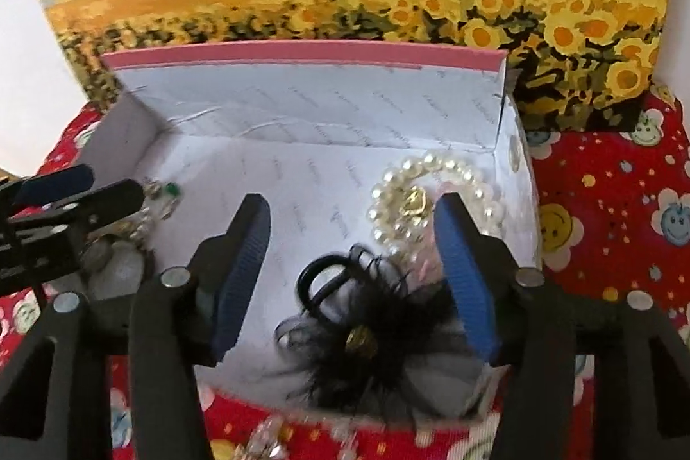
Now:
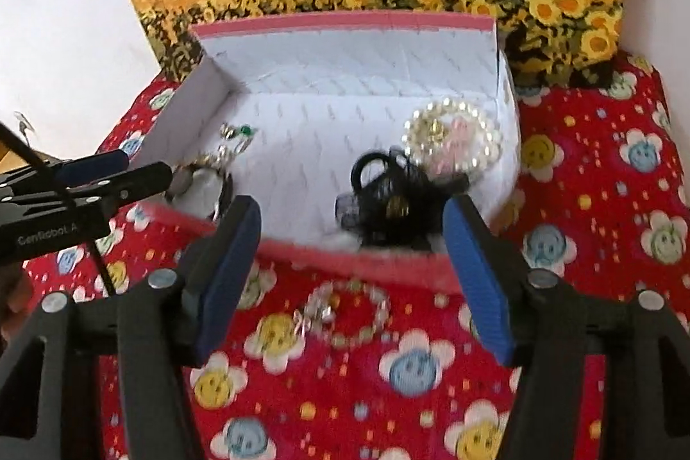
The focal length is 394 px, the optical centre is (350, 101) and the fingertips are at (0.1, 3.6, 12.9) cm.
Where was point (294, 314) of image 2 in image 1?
[237, 448]
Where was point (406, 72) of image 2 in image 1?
[375, 117]
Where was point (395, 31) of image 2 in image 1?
[359, 68]
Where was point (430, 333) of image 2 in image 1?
out of view
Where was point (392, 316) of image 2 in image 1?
[361, 456]
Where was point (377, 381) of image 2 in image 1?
out of view
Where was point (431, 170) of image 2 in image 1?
[410, 268]
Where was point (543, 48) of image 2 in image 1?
[557, 84]
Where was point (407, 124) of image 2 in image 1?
[376, 193]
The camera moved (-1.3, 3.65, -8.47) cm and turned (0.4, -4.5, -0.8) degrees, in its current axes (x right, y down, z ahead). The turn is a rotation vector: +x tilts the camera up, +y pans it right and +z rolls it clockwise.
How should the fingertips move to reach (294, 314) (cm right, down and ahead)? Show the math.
In image 1: (237, 448)
Lens distortion: too large to triangulate
Estimated depth ≈ 22.4 cm
Right of the camera ≈ -3.6 cm
Down from the camera ≈ 13.6 cm
From the fingertips = (right, down, depth) - fingertips = (-3.6, 13.6, 22.4) - (0.1, 3.6, 12.9) = (-3.7, 10.0, 9.5) cm
Between the fingers? no
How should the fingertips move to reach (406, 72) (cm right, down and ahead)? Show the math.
In image 1: (375, 117)
Lens distortion: small
Corrected for the turn = (375, 117) rotated by (-0.4, 4.5, 0.8) degrees = (406, 120)
Parallax in y = 120 - 72 = 48 px
Pixels from centre = 120 - 101 = 19 px
Depth = (focal length · move down - pixels from centre · move ahead) / parallax = (394 · 3.65 - 19 · (-8.47)) / 48 = (1438.1 - (-160.93)) / 48 = 1599.03 / 48 = 33.3 cm
Right of the camera = (x - centre x) · depth / focal length = (406 - 350) · 33.3 / 394 = 4.7 cm
Down from the camera = (y - centre y) · depth / focal length = (72 - 101) · 33.3 / 394 = -2.5 cm
From the fingertips = (right, down, depth) - fingertips = (4.7, -2.5, 33.3) - (0.1, 3.6, 12.9) = (4.6, -6.1, 20.4) cm
Between the fingers? no
